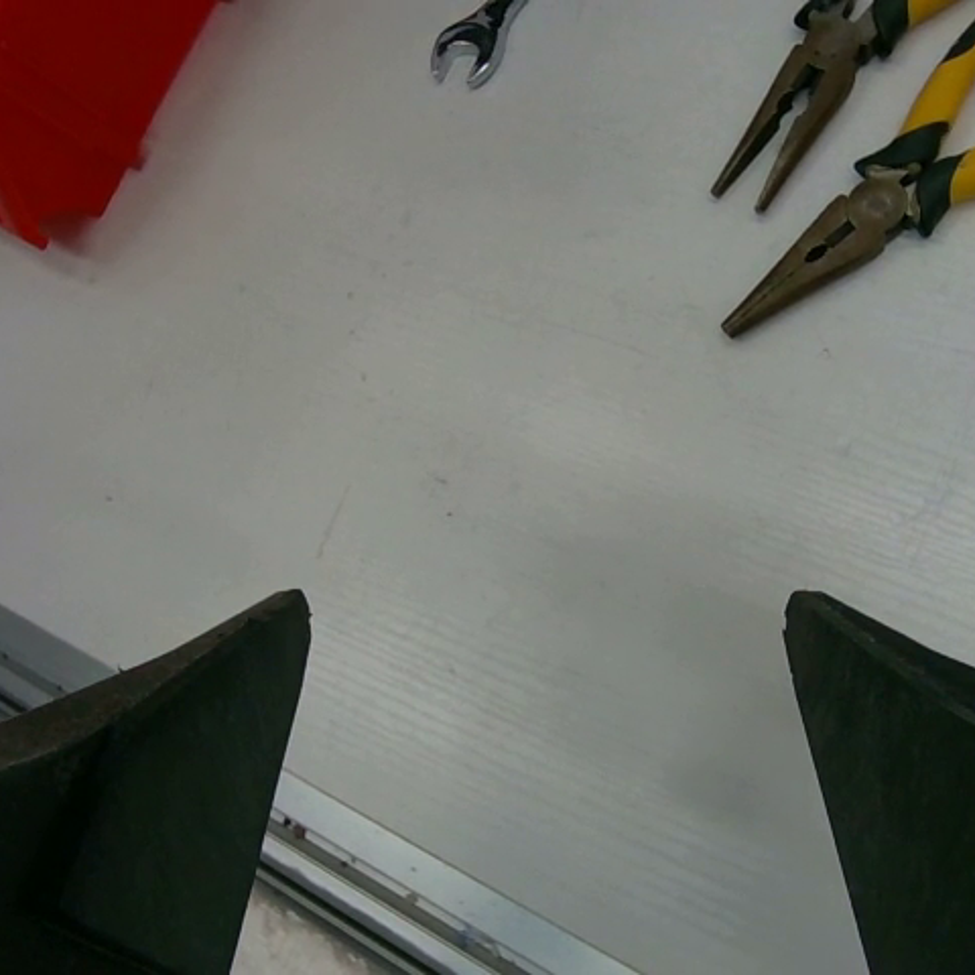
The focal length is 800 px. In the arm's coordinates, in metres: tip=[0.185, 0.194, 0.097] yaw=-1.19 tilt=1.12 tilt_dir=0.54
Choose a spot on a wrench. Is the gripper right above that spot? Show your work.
Wrench: pixel (476, 35)
Spot straight below the gripper: (659, 651)
Offset right in the image ≈ -0.061 m
Offset up in the image ≈ 0.243 m
Image right, in the arm's axes = (cos(yaw), sin(yaw)) = (cos(-1.19), sin(-1.19)) = (0.372, -0.928)
Image up, in the arm's axes = (-sin(yaw), cos(yaw)) = (0.928, 0.372)
Move = offset right × image right + offset up × image up = -0.061 × (0.372, -0.928) + 0.243 × (0.928, 0.372) = (0.203, 0.147) m
New position = tip + move = (0.185, 0.194) + (0.203, 0.147) = (0.388, 0.341) m
Distance to move = √(0.203² + 0.147²) = 0.251 m
Lined up (within 0.02 m)? 0.251 ≥ 0.02, so no
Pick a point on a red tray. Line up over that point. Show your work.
Red tray: pixel (25, 100)
Spot straight below the gripper: (659, 651)
Offset right in the image ≈ -0.229 m
Offset up in the image ≈ 0.216 m
Image right, in the arm's axes = (cos(yaw), sin(yaw)) = (cos(-1.19), sin(-1.19)) = (0.372, -0.928)
Image up, in the arm's axes = (-sin(yaw), cos(yaw)) = (0.928, 0.372)
Move = offset right × image right + offset up × image up = -0.229 × (0.372, -0.928) + 0.216 × (0.928, 0.372) = (0.115, 0.293) m
New position = tip + move = (0.185, 0.194) + (0.115, 0.293) = (0.300, 0.487) m
Distance to move = √(0.115² + 0.293²) = 0.315 m
Lined up already (within 0.02 m)? 0.315 ≥ 0.02, so no
